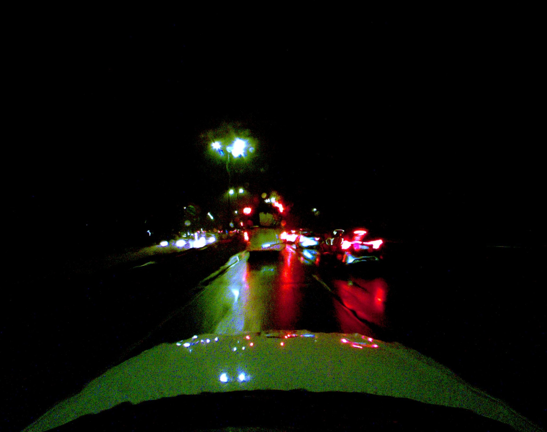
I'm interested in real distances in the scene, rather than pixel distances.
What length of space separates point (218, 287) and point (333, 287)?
3.14 metres

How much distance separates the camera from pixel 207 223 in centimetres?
1287

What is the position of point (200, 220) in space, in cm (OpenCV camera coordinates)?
(-363, 23, 1280)

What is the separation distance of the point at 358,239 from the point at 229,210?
18827mm

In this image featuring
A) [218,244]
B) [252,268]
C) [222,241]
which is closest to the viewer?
[252,268]

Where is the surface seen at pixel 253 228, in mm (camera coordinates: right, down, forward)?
(-1165, 699, 15129)

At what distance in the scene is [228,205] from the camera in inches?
1060

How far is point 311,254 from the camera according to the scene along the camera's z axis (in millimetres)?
21269

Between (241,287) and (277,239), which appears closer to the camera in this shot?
(241,287)

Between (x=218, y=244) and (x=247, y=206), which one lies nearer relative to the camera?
(x=247, y=206)

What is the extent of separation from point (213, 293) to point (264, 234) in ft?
28.7

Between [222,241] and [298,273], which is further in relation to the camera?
[222,241]

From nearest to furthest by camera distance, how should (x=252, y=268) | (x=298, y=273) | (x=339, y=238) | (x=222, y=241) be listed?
(x=298, y=273), (x=339, y=238), (x=252, y=268), (x=222, y=241)

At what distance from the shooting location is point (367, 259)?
9.40m

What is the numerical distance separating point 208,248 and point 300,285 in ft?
27.7

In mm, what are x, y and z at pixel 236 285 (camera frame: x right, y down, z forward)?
(-1068, 1974, 7327)

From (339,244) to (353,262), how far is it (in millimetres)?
810

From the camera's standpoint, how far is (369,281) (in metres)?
7.42

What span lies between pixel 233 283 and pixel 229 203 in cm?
1965

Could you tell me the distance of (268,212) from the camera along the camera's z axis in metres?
15.2

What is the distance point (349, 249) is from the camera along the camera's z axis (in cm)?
959

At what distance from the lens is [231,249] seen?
20196 millimetres

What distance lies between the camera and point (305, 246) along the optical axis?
70.0 feet
